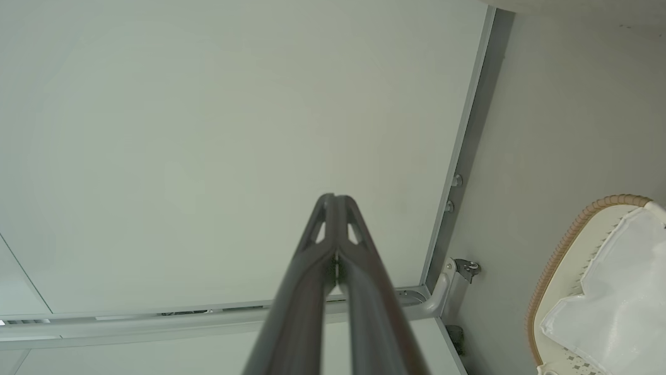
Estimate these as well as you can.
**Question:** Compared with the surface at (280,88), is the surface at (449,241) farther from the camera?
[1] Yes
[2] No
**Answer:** [1] Yes

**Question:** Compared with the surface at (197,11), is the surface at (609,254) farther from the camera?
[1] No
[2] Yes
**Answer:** [1] No

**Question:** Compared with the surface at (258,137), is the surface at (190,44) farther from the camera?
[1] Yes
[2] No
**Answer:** [2] No

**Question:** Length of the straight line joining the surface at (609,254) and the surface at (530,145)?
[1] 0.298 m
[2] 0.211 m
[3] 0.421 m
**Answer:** [1] 0.298 m

